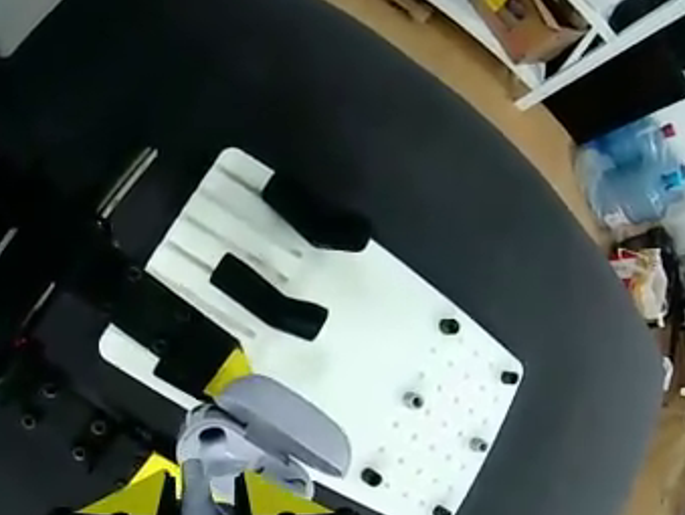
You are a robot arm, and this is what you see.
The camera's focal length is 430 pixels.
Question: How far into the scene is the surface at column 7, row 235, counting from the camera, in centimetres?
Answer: 9.5

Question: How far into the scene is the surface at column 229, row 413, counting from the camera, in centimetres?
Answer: 12.0

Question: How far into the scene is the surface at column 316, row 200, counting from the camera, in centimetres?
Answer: 25.8

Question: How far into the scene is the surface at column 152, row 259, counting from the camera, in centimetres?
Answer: 23.3

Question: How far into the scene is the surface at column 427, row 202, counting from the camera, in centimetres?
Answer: 33.3

